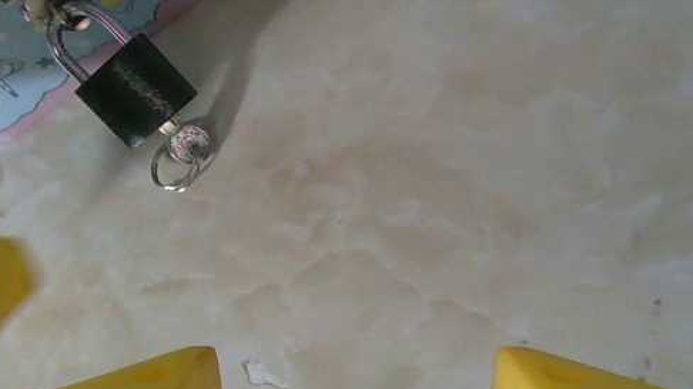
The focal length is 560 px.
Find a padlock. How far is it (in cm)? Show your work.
Pixel: (139, 90)
Edges: (60, 8), (165, 124)
Span in the image = √((165 − 60)² + (124 − 8)²) = 156 px
Physical span ≈ 5.1 cm
Depth = focal length × physical span ÷ span in the image = 560 × 5.1 ÷ 156 = 18.3 cm
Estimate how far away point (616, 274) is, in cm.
15.7
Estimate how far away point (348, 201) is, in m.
0.187
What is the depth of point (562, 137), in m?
0.168
